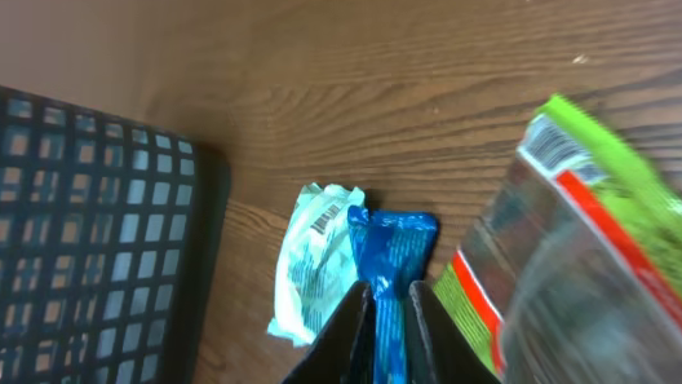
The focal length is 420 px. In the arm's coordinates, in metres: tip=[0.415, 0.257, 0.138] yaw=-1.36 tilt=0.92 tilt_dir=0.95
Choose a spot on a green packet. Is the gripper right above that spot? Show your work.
Green packet: at (596, 291)
Where the gripper would land: (548, 275)
Gap right in the image: about 0.016 m
Gap up in the image: about -0.005 m
Image right, in the arm's axes = (cos(yaw), sin(yaw)) = (cos(-1.36), sin(-1.36)) = (0.209, -0.978)
Image up, in the arm's axes = (-sin(yaw), cos(yaw)) = (0.978, 0.209)
Move = gap right * image right + gap up * image up = 0.016 * (0.209, -0.978) + (-0.005) * (0.978, 0.209) = (-0.002, -0.017) m
Target = tip + move = (0.415, 0.257) + (-0.002, -0.017) = (0.413, 0.240) m
Length of the move = sqrt((-0.002)^2 + (-0.017)^2) = 0.017 m
Lined up (within 0.02 m)? 0.017 < 0.02, so yes
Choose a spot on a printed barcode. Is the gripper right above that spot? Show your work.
Printed barcode: at (550, 146)
Where the gripper would land: (548, 275)
Gap right in the image: about -0.004 m
Gap up in the image: about 0.056 m
Image right, in the arm's axes = (cos(yaw), sin(yaw)) = (cos(-1.36), sin(-1.36)) = (0.209, -0.978)
Image up, in the arm's axes = (-sin(yaw), cos(yaw)) = (0.978, 0.209)
Move = gap right * image right + gap up * image up = -0.004 * (0.209, -0.978) + 0.056 * (0.978, 0.209) = (0.054, 0.016) m
Target = tip + move = (0.415, 0.257) + (0.054, 0.016) = (0.469, 0.273) m
Length of the move = sqrt(0.054^2 + 0.016^2) = 0.056 m
Lined up (within 0.02 m)? 0.056 >= 0.02, so no
